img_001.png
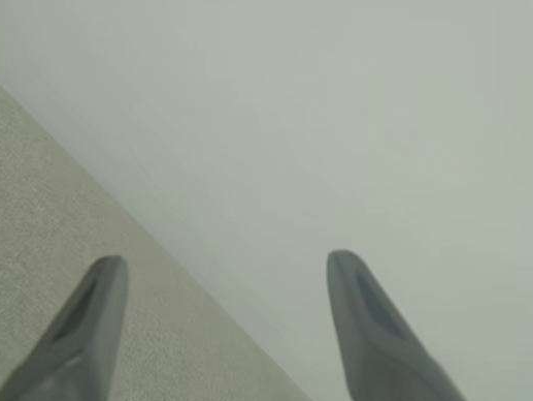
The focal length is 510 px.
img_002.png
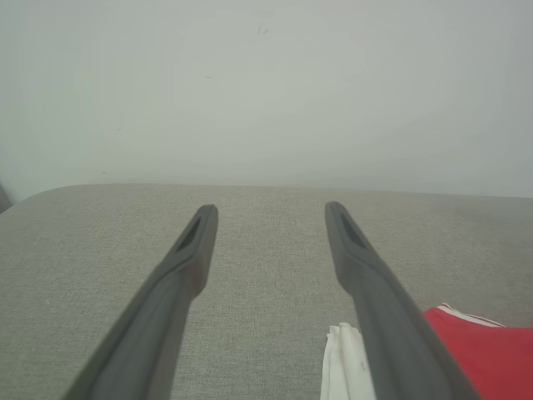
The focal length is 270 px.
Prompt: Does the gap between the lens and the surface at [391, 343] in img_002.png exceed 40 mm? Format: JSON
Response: {"value": true}

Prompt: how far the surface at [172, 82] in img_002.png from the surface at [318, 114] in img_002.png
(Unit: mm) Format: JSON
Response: {"value_mm": 317}

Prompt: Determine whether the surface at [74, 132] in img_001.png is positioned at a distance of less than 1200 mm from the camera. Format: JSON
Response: {"value": true}

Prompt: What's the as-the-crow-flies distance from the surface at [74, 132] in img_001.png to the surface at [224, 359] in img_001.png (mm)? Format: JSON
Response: {"value_mm": 343}

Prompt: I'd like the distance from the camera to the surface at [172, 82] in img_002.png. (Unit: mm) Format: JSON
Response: {"value_mm": 569}

